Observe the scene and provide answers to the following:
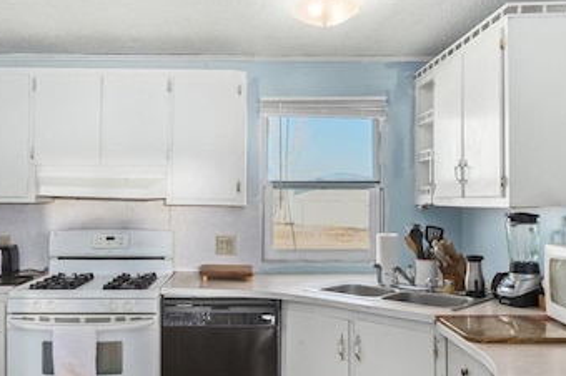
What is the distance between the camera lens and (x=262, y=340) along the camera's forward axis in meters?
2.76

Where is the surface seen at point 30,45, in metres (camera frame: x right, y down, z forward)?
(-1.62, -0.91, 3.13)

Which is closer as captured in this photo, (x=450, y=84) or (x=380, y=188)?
(x=450, y=84)

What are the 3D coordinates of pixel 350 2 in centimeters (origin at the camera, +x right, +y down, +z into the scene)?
(29, -83, 229)

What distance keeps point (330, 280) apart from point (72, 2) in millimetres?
2109

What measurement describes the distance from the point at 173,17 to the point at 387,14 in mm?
1113

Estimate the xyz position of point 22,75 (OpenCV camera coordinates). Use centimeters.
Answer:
(-160, -69, 299)

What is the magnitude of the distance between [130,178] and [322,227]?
1315 millimetres

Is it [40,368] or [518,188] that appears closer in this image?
[518,188]

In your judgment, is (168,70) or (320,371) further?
(168,70)

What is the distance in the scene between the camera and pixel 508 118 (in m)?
2.20

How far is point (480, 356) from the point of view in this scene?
1699 mm

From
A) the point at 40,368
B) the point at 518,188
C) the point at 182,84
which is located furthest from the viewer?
the point at 182,84

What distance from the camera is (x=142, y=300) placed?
8.74 feet

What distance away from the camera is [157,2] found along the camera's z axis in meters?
2.45

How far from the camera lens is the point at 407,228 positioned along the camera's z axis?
3.49m

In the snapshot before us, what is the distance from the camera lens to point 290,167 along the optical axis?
3472 mm

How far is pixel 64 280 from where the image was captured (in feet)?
9.45

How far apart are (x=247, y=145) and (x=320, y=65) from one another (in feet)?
2.43

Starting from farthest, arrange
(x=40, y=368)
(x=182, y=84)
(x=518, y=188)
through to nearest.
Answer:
(x=182, y=84), (x=40, y=368), (x=518, y=188)

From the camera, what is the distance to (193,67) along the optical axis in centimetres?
340

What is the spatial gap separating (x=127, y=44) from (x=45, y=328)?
1.74 meters

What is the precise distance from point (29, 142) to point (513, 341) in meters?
2.73
